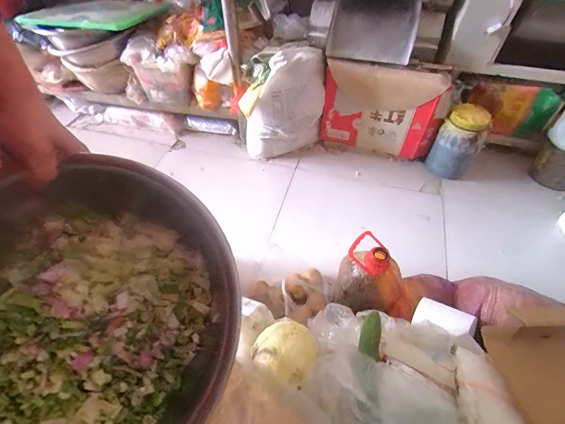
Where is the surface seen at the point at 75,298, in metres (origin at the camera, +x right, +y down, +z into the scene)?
(-0.232, 0.097, 0.344)

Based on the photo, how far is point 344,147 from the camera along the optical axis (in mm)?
1438

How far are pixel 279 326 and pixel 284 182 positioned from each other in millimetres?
883

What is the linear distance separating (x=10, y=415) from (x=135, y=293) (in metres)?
0.172

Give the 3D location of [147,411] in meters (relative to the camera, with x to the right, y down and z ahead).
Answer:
(-0.158, 0.232, 0.358)

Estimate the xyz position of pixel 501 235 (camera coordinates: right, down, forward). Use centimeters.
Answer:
(93.8, 10.0, 130.9)

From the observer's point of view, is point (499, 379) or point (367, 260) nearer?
point (499, 379)

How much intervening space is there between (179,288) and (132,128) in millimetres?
1488

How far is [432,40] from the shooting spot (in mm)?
1234

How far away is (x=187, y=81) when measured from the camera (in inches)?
53.15

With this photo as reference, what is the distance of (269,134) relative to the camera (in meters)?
1.325

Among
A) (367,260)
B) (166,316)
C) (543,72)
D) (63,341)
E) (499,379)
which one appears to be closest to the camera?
(63,341)

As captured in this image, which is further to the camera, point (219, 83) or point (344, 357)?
point (219, 83)

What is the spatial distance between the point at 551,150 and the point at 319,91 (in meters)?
0.942

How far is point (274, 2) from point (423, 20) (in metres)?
0.669

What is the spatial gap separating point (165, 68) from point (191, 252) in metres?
1.078

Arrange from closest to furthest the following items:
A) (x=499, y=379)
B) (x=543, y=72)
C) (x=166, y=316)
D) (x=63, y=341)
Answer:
(x=63, y=341) → (x=166, y=316) → (x=499, y=379) → (x=543, y=72)

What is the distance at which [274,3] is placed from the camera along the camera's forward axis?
1.423 meters

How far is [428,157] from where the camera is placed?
131.5cm

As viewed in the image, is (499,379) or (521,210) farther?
(521,210)

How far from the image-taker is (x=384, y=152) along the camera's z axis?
4.499 feet

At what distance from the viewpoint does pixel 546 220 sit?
1.173 metres

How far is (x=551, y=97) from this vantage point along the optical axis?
1183 millimetres
